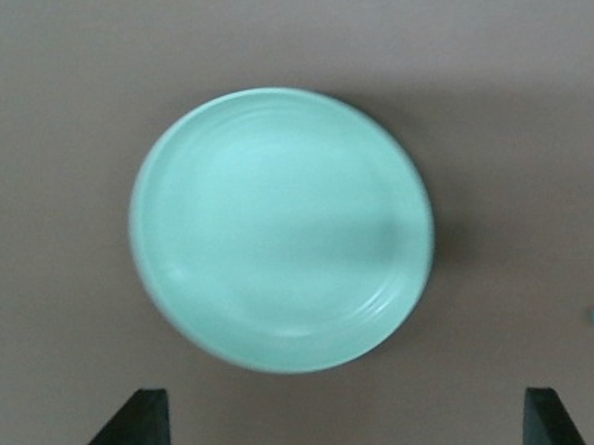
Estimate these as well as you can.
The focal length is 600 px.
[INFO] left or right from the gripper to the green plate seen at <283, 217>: Left.
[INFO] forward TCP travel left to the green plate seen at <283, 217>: 10 in.
